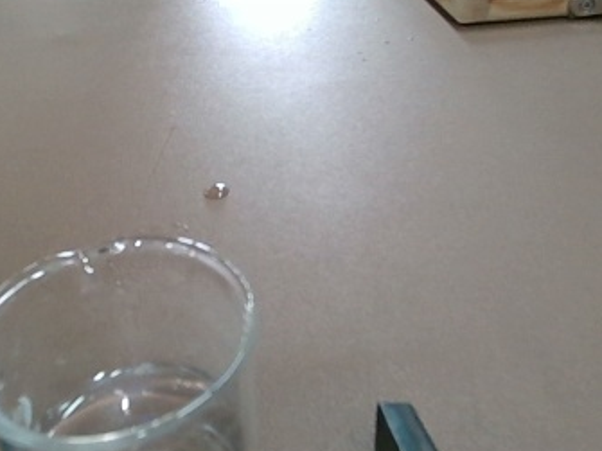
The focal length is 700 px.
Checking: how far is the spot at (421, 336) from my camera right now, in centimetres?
19.3 cm

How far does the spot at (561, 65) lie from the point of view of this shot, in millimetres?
340 mm

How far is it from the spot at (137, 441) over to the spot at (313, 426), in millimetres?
46 mm

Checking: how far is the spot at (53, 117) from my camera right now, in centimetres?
31.0 cm

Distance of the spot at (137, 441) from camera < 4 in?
no

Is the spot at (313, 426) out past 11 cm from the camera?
yes

